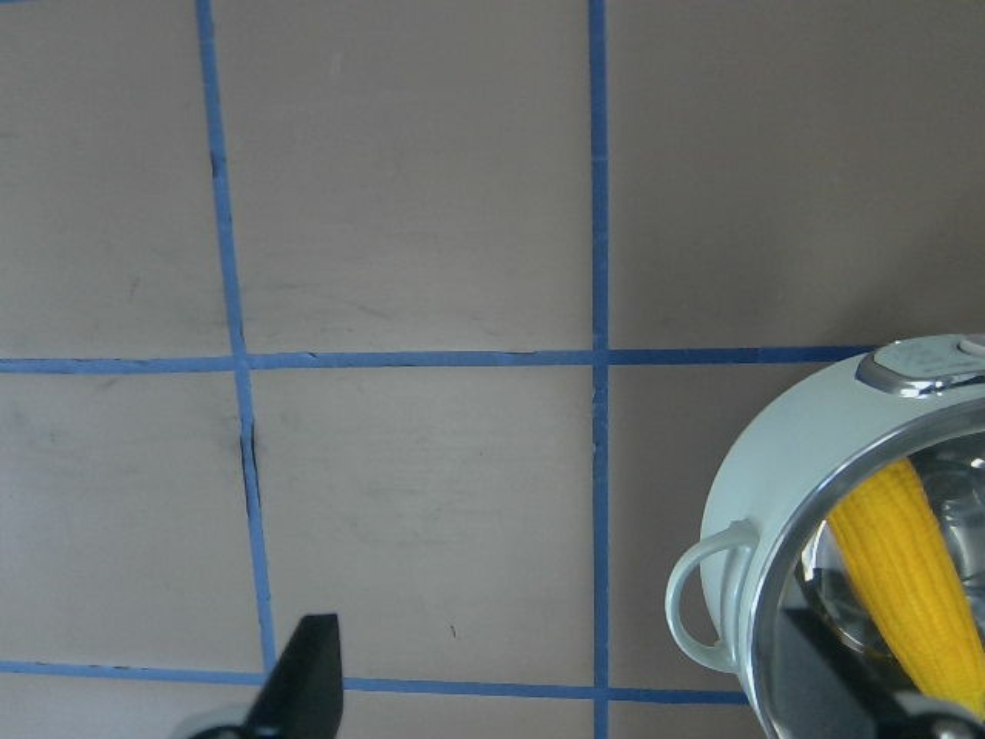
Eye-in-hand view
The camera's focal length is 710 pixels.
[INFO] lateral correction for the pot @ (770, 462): Right by 0.126m.
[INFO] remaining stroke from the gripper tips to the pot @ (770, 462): 0.201m.
